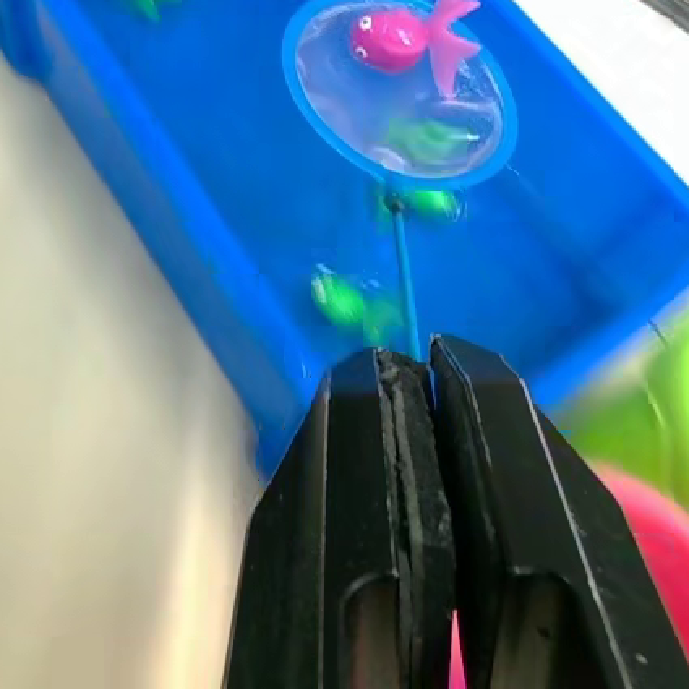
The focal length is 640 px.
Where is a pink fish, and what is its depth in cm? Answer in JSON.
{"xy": [393, 39], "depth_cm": 19.6}
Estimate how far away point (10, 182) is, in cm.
24.6
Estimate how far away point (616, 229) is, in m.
0.28
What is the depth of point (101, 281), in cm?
23.6
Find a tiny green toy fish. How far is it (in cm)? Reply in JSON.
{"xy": [430, 141], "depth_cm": 19.1}
